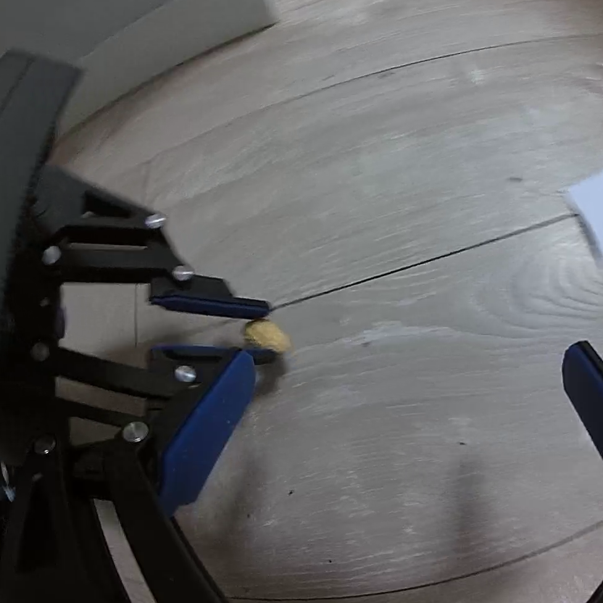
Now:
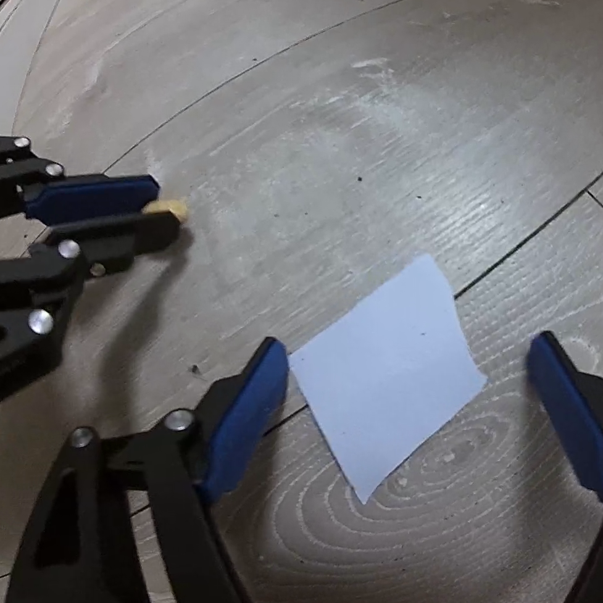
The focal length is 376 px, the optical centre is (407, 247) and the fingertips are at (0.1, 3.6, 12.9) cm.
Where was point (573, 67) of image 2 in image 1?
out of view
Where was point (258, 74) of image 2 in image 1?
[543, 46]
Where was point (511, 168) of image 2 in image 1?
out of view
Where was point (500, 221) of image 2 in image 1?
out of view
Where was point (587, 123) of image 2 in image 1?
out of view
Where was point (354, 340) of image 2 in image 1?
out of view
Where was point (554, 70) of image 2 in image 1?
out of view
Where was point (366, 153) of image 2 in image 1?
out of view
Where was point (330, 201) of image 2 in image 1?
[596, 126]
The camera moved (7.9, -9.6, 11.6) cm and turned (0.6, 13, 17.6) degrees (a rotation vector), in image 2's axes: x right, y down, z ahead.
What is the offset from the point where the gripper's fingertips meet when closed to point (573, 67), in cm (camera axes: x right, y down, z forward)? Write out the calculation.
In image 1: out of view, so can't triangulate
Depth by eye: about 17.8 cm
Right of the camera: about 9.3 cm
Down from the camera: about -10.1 cm
Offset = (right, down, depth) - fingertips = (9.3, -10.1, 17.8) - (0.1, 3.6, 12.9) = (9.2, -13.7, 4.9) cm
Between the fingers? no
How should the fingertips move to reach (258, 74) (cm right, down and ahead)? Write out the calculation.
In image 1: (543, 46)
Lens distortion: too large to triangulate
Depth by eye: about 18.1 cm
Right of the camera: about -8.3 cm
Down from the camera: about -9.6 cm
Offset = (right, down, depth) - fingertips = (-8.3, -9.6, 18.1) - (0.1, 3.6, 12.9) = (-8.4, -13.2, 5.2) cm
Between the fingers? no
